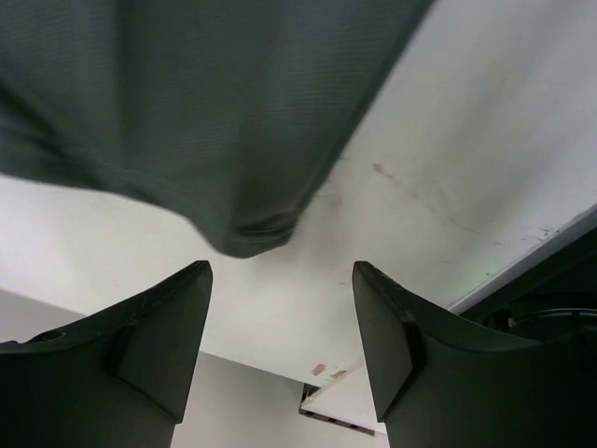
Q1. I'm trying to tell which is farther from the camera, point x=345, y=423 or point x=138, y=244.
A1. point x=345, y=423

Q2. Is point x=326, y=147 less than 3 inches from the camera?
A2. nope

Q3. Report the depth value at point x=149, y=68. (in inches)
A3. 4.8 inches

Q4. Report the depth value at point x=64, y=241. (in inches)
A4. 9.3 inches

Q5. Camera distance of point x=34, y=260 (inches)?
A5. 10.5 inches

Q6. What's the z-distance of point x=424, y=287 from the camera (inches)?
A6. 7.7 inches

